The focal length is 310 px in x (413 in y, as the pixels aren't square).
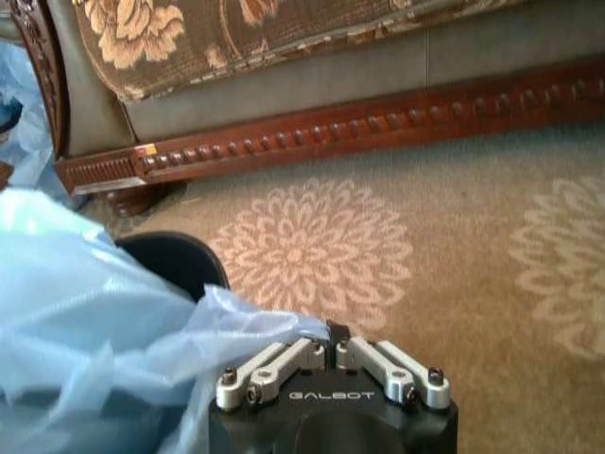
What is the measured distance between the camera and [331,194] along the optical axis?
730mm

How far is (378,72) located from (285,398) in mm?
562

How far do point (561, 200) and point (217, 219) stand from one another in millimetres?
715

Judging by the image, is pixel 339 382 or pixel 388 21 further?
pixel 388 21

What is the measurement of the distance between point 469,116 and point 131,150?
2.498 ft

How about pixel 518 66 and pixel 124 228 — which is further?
pixel 124 228

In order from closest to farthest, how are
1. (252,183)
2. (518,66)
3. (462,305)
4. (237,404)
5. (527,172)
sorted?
1. (237,404)
2. (462,305)
3. (518,66)
4. (527,172)
5. (252,183)

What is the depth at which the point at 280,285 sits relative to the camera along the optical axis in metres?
0.582

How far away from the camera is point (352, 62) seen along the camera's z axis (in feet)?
1.930

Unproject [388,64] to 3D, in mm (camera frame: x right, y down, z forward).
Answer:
(156, -237, 580)

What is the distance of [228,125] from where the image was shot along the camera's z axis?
694mm

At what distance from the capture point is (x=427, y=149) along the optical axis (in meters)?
0.750

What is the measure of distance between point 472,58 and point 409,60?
109 mm

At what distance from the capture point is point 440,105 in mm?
587

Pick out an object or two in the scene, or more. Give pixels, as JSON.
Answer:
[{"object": "film", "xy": [95, 321]}]

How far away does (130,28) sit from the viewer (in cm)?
54.5

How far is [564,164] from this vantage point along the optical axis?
1.972ft

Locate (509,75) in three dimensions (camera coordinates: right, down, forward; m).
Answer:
(0.370, -0.214, 0.555)
